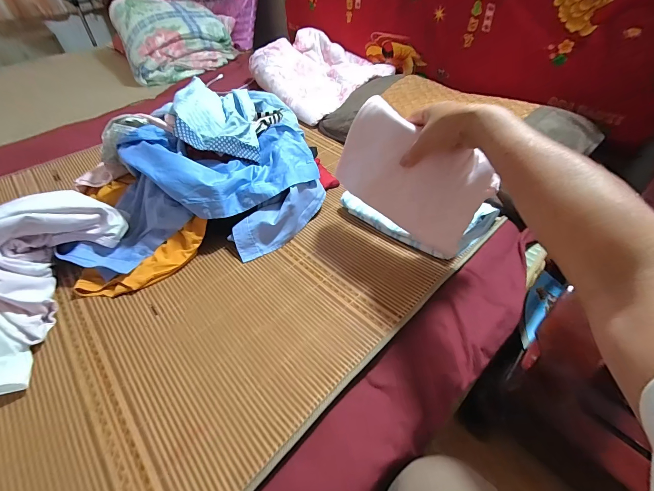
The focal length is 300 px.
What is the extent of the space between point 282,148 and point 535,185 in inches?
18.65

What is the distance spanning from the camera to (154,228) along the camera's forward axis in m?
0.57

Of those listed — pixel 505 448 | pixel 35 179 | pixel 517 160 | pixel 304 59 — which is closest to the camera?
pixel 517 160

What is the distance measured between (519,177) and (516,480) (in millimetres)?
716

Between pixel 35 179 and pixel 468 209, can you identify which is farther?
pixel 35 179

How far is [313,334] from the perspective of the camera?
0.46m

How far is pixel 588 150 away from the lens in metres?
0.62

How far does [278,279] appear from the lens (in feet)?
1.80

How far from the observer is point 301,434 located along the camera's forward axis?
0.36 meters

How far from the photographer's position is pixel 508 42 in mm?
743

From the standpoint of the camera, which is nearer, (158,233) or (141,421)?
(141,421)

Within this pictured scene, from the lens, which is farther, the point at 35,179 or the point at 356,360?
the point at 35,179

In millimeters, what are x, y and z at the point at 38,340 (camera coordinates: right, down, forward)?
(-427, 140, 444)

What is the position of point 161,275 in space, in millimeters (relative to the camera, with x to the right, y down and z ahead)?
(-298, 53, 541)

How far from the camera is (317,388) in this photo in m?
0.40

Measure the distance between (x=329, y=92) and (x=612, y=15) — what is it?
2.201 feet

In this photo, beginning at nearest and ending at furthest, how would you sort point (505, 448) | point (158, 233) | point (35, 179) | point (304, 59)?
point (158, 233)
point (505, 448)
point (35, 179)
point (304, 59)

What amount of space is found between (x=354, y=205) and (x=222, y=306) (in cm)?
32.2

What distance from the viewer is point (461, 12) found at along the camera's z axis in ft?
2.59

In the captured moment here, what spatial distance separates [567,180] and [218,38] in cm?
139.8

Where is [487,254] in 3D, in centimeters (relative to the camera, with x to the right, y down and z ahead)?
(29.2, 1.6, 54.7)

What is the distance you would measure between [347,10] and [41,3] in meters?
1.94

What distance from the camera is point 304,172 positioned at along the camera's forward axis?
627 millimetres
